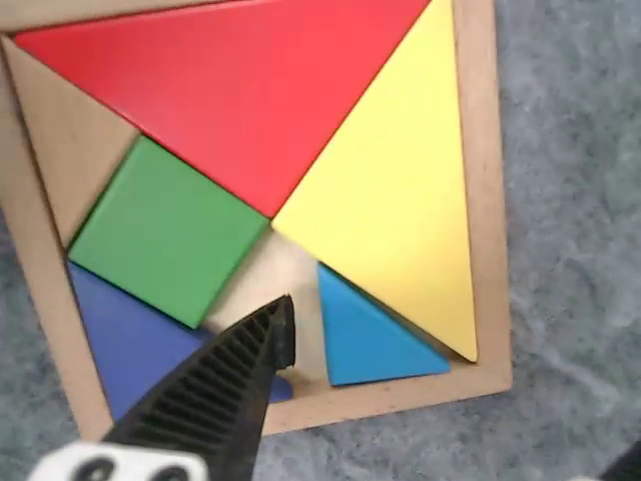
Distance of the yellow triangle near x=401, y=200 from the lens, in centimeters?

Maybe 12.5 centimeters.

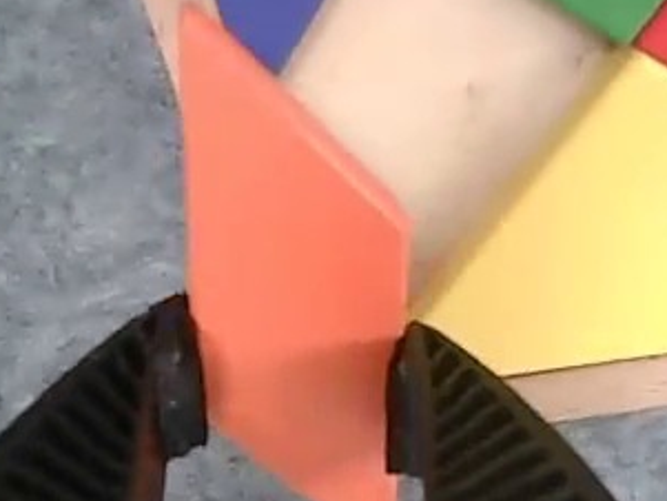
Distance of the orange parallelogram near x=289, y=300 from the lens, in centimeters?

Maybe 12.9 centimeters.

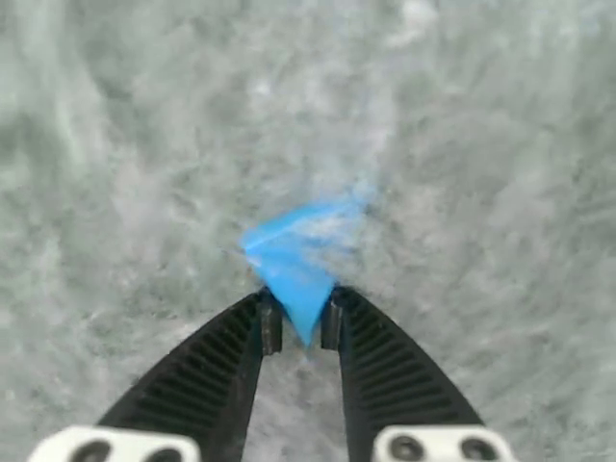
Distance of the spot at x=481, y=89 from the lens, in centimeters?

Maybe 9.1 centimeters.

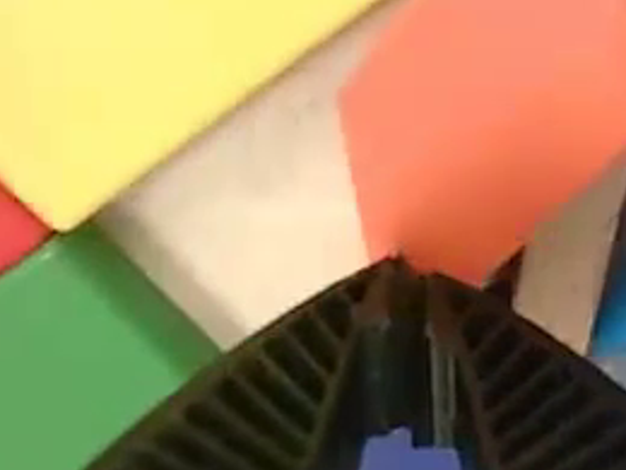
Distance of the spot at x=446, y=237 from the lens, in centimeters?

Maybe 12.6 centimeters.

